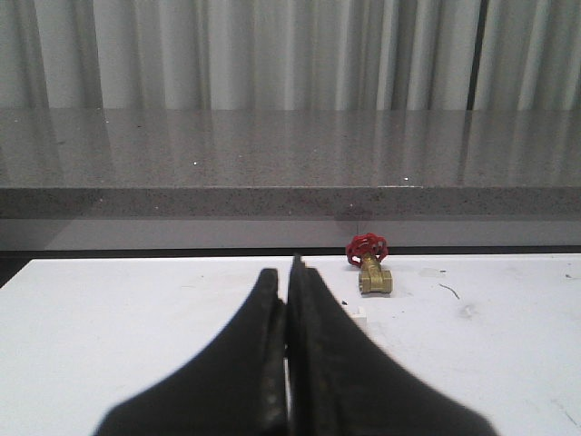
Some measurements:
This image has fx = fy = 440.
Question: Estimate the camera's range to pixel <373, 216>.
Answer: 23 inches

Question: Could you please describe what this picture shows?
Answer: A dark gripper reaches over a white surface where a brass-coloured fitting with a red handle lies, with a grey ledge and pale panels behind it.

Question: is pixel <360, 25> nearer to camera compared to pixel <270, 253>
(Y/N)
Answer: N

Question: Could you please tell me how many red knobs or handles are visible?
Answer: There is one red handle visible.

Question: Between pixel <78, 89> and the spot at <375, 279>, which is nearer the lens?
Answer: the spot at <375, 279>

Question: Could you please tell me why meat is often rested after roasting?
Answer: Resting helps the meat hold on to its juices when it is sliced.

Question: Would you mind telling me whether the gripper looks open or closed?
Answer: It looks closed.

Question: For my depth test, please say which of pixel <293, 181> and pixel <356, 51> is the farther object.
Answer: pixel <356, 51>

